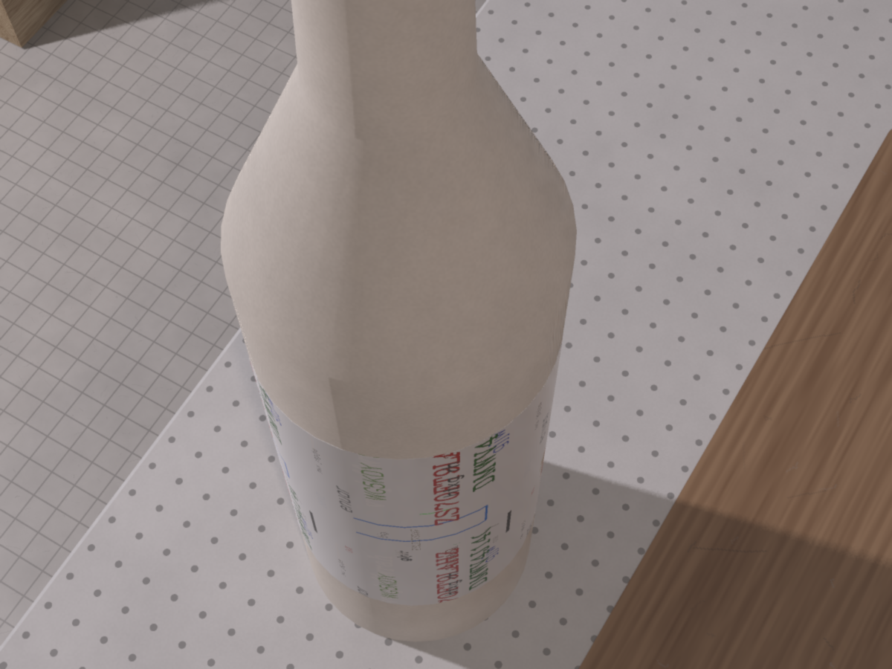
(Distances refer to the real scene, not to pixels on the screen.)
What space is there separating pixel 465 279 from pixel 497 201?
16mm

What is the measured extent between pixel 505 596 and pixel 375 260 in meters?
0.209

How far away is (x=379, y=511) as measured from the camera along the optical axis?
31.8 centimetres

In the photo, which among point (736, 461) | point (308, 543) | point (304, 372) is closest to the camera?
point (304, 372)

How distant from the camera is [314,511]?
343 millimetres

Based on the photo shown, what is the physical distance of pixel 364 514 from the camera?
323mm

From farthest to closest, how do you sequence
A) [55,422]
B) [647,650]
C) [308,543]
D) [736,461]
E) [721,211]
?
[55,422]
[721,211]
[736,461]
[647,650]
[308,543]

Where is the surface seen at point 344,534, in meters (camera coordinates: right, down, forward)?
(-0.027, 0.053, 0.344)

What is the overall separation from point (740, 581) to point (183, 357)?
997 mm

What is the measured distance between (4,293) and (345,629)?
107.4 centimetres

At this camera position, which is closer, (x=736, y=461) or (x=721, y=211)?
(x=736, y=461)

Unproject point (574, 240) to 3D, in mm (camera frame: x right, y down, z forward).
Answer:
(27, -20, 272)

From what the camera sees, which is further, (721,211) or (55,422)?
(55,422)

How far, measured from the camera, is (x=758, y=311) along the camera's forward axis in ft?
1.571

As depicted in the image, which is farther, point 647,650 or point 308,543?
point 647,650

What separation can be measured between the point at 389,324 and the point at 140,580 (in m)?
0.221

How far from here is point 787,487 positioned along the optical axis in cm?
44.5

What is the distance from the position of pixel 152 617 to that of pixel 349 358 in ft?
0.680

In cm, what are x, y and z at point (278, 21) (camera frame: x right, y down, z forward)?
(-20.5, -38.3, 157.4)

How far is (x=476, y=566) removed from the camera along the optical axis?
36.7cm

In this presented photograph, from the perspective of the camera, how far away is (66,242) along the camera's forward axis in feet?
4.661

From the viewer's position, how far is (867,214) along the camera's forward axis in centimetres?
49.9

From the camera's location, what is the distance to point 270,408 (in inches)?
11.96
